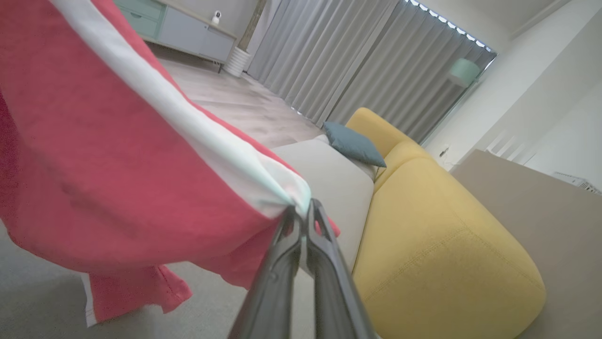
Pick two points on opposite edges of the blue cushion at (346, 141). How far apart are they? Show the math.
True size ~ 59.2 cm
Edges: (321, 127), (386, 164)
Apparent size = sqrt((386 - 321)**2 + (164 - 127)**2) = 75 px
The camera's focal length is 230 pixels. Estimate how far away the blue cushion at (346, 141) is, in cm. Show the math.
Depth = focal length * true size / apparent size = 230 * 59.2 / 75 = 181.5 cm
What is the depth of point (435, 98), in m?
3.230
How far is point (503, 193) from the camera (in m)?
0.939
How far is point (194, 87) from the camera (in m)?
2.148
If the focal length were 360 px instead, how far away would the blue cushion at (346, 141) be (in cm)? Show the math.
Depth = focal length * true size / apparent size = 360 * 59.2 / 75 = 284.2 cm
